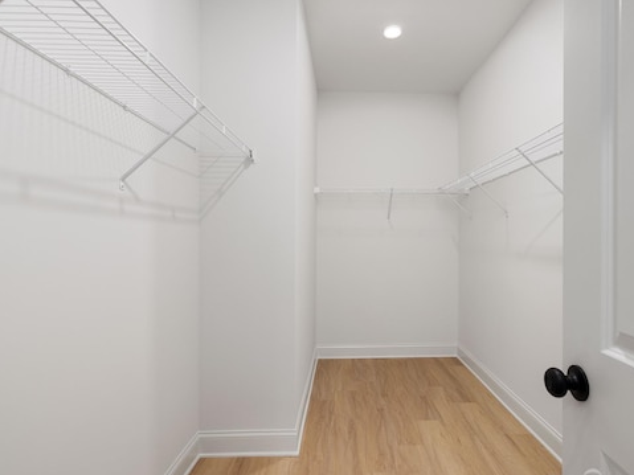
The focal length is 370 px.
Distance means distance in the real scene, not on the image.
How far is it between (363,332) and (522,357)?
1.52 m

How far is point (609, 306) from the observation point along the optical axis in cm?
56

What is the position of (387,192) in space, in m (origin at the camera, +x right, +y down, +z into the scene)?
(0.64, -0.40, 3.23)

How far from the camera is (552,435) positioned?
1736 millimetres

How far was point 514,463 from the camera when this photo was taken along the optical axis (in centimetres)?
168

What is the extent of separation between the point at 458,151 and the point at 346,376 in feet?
7.40

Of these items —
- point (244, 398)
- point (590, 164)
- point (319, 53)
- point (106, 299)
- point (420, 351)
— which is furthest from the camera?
point (420, 351)

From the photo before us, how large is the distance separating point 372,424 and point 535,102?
206 centimetres

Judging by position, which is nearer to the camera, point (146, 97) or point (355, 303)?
point (146, 97)

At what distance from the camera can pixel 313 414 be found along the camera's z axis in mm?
2268

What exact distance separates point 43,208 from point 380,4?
205 centimetres

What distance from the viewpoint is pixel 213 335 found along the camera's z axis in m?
1.90

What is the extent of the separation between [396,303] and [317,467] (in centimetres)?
184

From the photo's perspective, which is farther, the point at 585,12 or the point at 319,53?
the point at 319,53

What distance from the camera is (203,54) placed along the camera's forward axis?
190cm

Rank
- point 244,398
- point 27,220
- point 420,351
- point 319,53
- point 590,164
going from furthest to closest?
point 420,351 → point 319,53 → point 244,398 → point 27,220 → point 590,164

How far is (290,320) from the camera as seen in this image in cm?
189

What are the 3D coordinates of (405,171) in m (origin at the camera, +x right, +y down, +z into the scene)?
(0.85, -0.63, 3.38)

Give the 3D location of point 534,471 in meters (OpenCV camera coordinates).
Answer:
(1.03, 1.11, 1.62)

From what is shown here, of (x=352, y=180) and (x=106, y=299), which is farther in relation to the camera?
(x=352, y=180)

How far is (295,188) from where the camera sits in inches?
74.6

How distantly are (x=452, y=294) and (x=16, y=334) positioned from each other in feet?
10.3

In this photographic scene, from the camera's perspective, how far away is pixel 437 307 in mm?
3340
